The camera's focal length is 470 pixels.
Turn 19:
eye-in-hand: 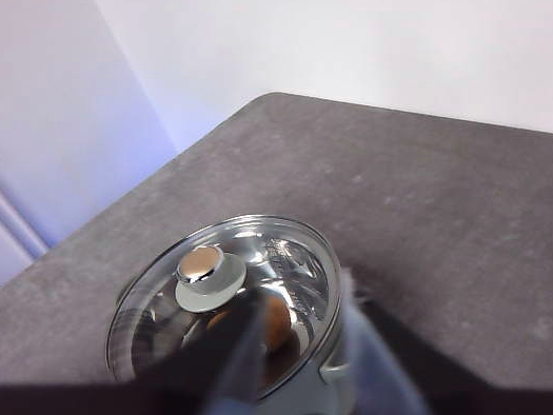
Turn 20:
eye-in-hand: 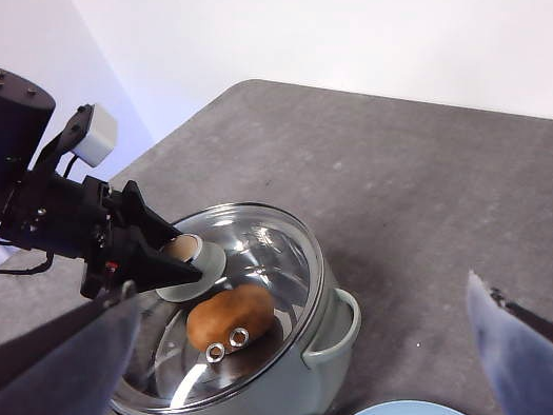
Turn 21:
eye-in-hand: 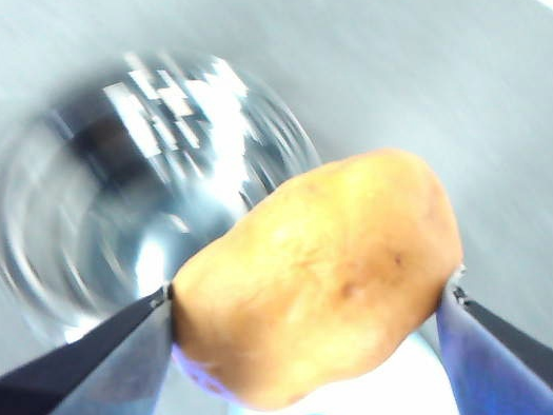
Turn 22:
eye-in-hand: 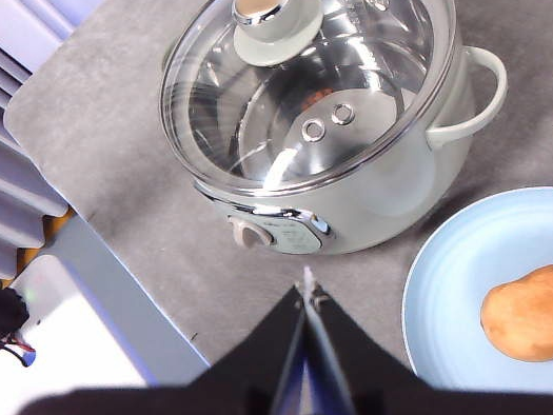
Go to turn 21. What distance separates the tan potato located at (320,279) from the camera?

10.7 centimetres

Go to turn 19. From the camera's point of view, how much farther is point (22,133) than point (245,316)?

125.6 centimetres

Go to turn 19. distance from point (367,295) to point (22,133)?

116.3 centimetres

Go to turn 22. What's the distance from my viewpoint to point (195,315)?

46.5 centimetres

